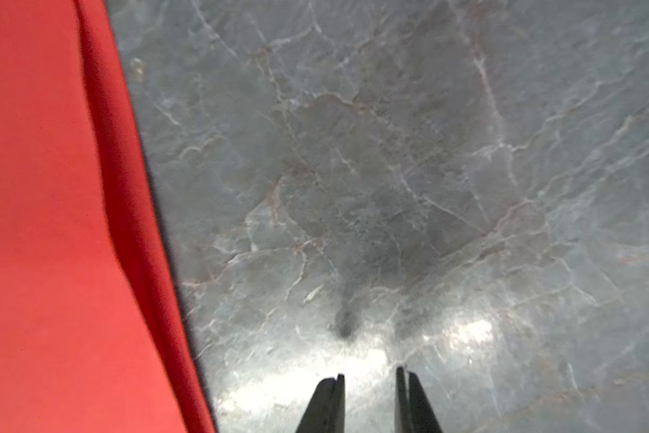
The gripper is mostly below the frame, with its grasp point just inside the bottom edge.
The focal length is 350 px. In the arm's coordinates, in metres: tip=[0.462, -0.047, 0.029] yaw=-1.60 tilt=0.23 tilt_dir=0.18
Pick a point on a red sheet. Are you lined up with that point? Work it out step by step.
Red sheet: at (34, 416)
Spot straight below the gripper: (368, 361)
Offset right in the picture ≈ -0.122 m
Offset up in the picture ≈ -0.028 m
Picture right, in the arm's axes = (cos(yaw), sin(yaw)) = (cos(-1.60), sin(-1.60)) = (-0.029, -1.000)
Picture up, in the arm's axes = (-sin(yaw), cos(yaw)) = (1.000, -0.029)
Move = offset right · picture right + offset up · picture up = -0.122 · (-0.029, -1.000) + (-0.028) · (1.000, -0.029) = (-0.024, 0.123) m
Goal = tip + move = (0.462, -0.047) + (-0.024, 0.123) = (0.438, 0.076) m
Length of the move = √((-0.024)² + 0.123²) = 0.125 m
Lined up (within 0.02 m)? 0.125 ≥ 0.02, so no
